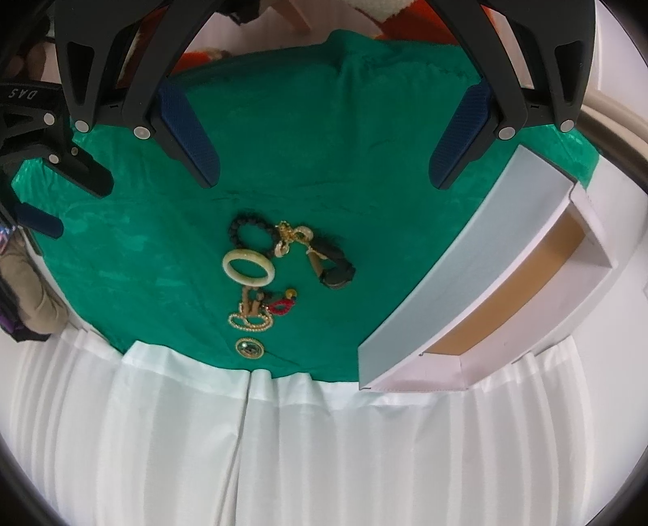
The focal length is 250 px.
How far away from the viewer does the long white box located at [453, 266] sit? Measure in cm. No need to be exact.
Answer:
30
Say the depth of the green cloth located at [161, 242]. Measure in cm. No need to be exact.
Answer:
32
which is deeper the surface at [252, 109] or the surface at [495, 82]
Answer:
surface at [252, 109]
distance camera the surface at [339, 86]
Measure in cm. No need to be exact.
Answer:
19
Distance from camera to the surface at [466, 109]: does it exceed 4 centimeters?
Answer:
yes
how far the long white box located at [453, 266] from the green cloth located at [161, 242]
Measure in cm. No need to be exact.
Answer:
42
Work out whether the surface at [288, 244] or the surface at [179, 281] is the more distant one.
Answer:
surface at [179, 281]
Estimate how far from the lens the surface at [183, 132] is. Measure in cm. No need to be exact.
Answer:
7
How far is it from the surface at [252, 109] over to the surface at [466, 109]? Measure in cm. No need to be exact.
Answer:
21
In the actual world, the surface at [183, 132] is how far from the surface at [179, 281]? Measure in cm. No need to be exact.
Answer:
39
